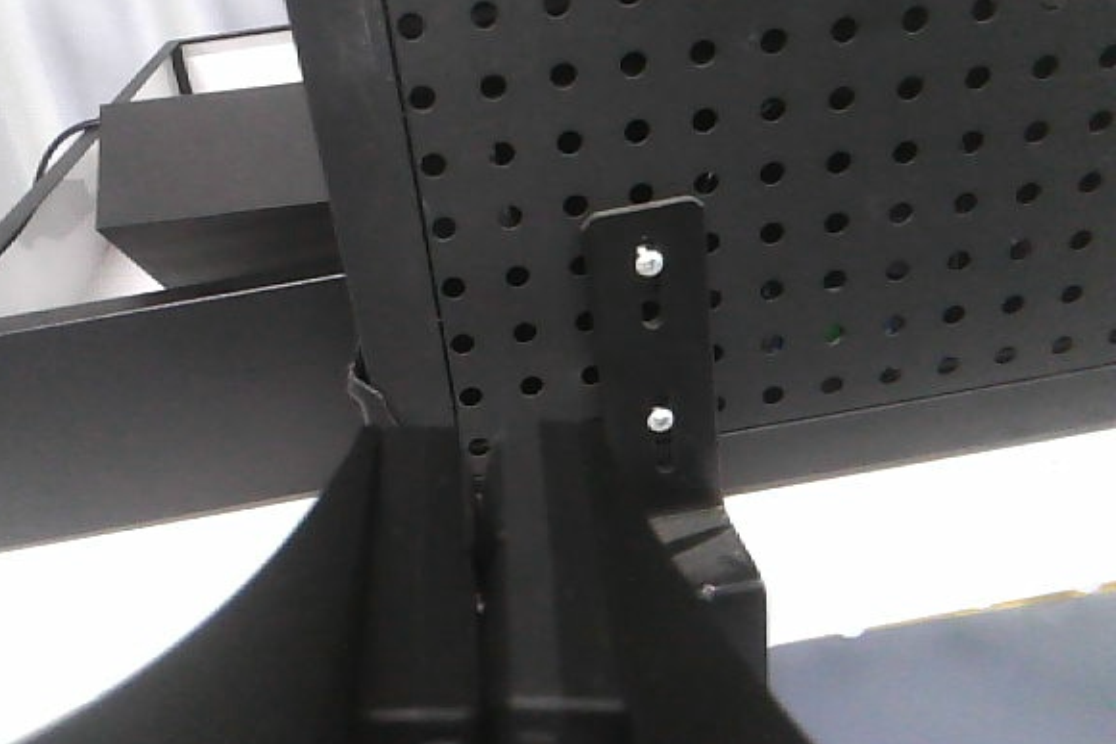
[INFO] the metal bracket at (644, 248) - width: 2.9 cm
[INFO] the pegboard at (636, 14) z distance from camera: 20.8 cm
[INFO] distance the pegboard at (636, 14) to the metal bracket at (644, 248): 5.6 cm
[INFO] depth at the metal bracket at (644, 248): 22.9 cm
